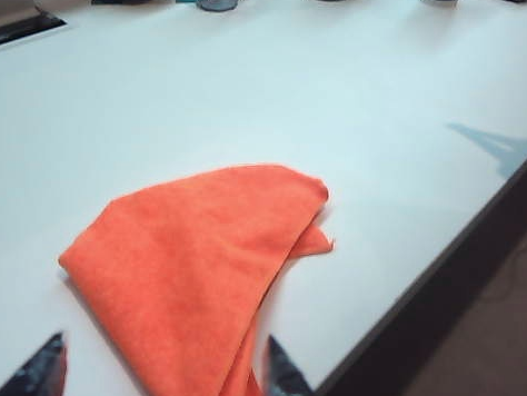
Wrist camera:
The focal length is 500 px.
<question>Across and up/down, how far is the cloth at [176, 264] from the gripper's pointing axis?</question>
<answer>17mm to the left, then 151mm down.</answer>
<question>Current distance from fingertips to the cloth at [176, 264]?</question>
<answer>Approx. 249mm.</answer>
